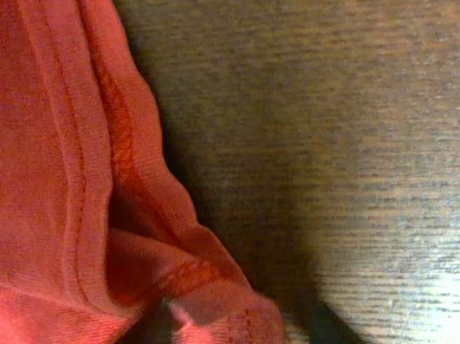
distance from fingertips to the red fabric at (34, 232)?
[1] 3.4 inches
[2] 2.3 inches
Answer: [2] 2.3 inches
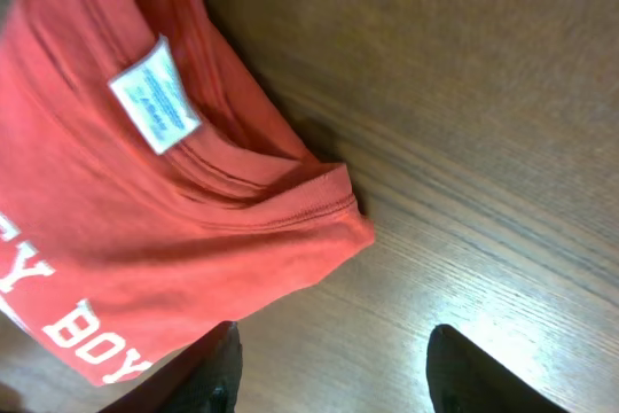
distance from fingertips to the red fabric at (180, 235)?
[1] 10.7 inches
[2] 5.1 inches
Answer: [2] 5.1 inches
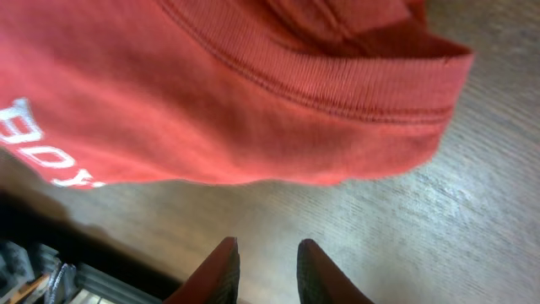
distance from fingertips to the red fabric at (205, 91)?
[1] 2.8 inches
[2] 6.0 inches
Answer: [1] 2.8 inches
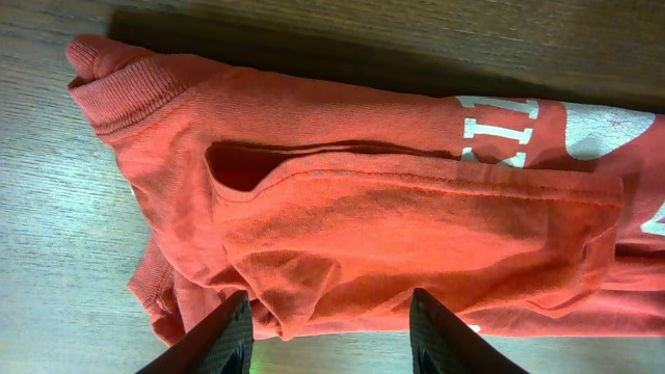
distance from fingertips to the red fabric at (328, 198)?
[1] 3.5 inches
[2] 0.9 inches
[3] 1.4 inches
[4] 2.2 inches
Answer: [4] 2.2 inches
